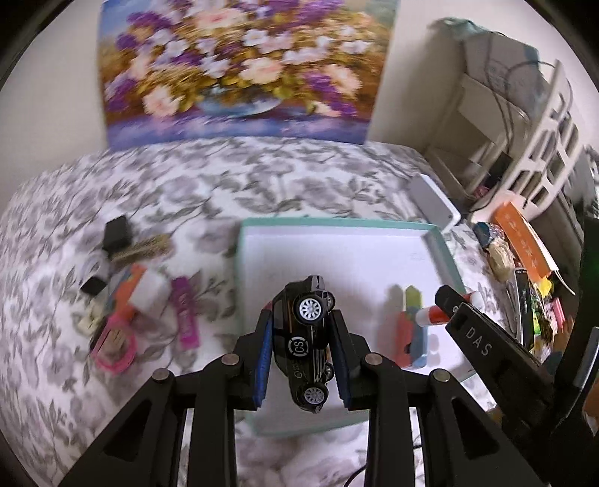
(1) Along the viewing direction, how far away is the purple bar at <183, 313>? I need it in inches.
Solution: Around 8.1in
(2) Range to the spot at pixel <210, 206>? I need it in inches.
Solution: Around 11.6in
(3) Can you tell if the brush at <144, 249> is closer to the camera than the black toy car at <306, 337>?
Solution: No
(4) Checking: how far is the tray at <269, 415> from my camera right now? I need it in inches.
Solution: Around 6.9in
(5) Which of these two is further from the camera: the small black box at <116, 232>, the spot at pixel <339, 347>?
Solution: The small black box at <116, 232>
(6) Estimate the real-world distance between the tray at <269, 415> and the purple bar at <183, 313>. I need it in inches.
Solution: Around 5.1in
(7) Say the depth of the spot at pixel <241, 360>. I need it in inches.
Solution: Around 3.0in
(8) distance camera the spot at pixel <248, 185>
I need it in inches.
Solution: Around 12.8in
